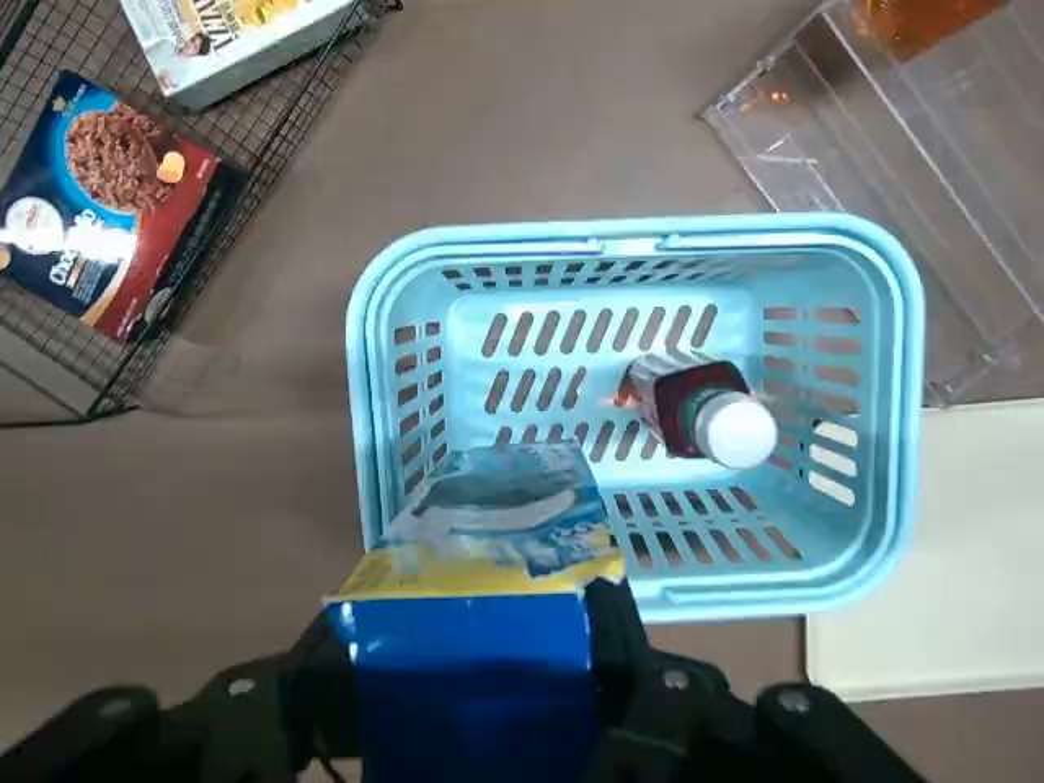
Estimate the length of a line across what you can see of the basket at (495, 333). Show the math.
True size ≈ 31.8 cm
Opposite edges: (355, 432), (917, 410)
Apparent size = √((917 - 355)² + (432 - 410)²) = 562 px
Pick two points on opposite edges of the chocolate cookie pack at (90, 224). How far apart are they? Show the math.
True size ≈ 15.2 cm
Opposite edges: (46, 299), (152, 121)
Apparent size = √((152 - 46)² + (299 - 121)²) = 207 px
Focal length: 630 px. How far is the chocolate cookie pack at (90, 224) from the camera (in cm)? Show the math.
Depth = focal length × true size / apparent size = 630 × 15.2 / 207 = 46.3 cm
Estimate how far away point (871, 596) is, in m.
0.56
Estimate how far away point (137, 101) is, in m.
0.49
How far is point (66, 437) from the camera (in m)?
0.54
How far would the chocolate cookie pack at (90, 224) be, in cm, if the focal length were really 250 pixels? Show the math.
Depth = focal length × true size / apparent size = 250 × 15.2 / 207 = 18.4 cm
